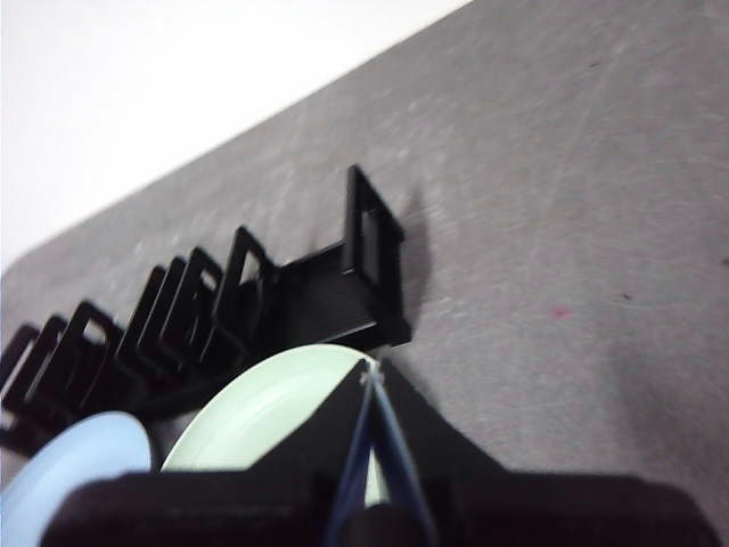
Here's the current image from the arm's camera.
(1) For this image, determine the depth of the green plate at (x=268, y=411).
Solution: Somewhere near 37.8cm.
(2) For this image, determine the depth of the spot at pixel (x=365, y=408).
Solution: Somewhere near 10.2cm.
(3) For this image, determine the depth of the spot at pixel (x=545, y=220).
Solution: Somewhere near 36.1cm.
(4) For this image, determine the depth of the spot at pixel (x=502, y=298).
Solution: Somewhere near 33.7cm.
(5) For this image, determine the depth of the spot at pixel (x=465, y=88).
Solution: Somewhere near 53.8cm.
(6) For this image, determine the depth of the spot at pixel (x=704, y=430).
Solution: Somewhere near 23.2cm.
